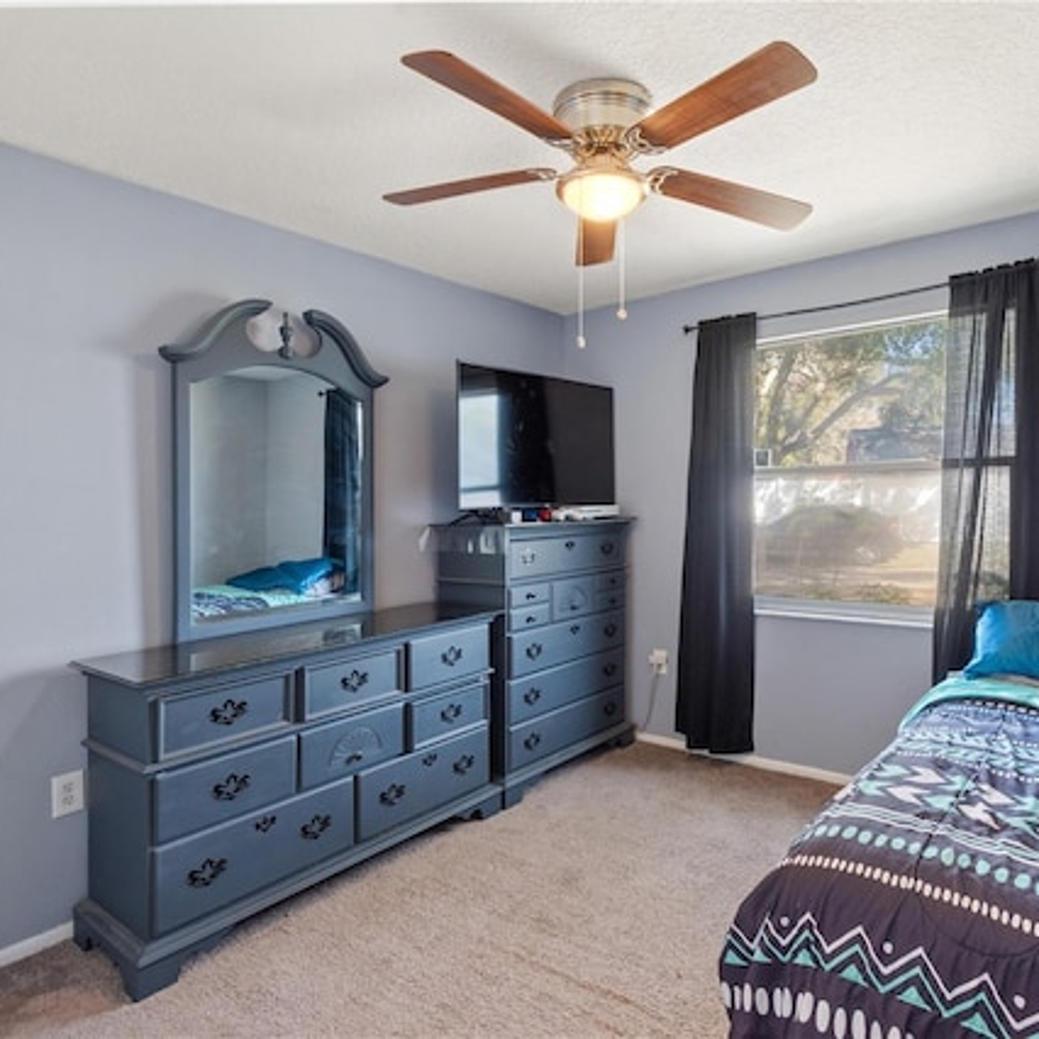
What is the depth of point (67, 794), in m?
2.141
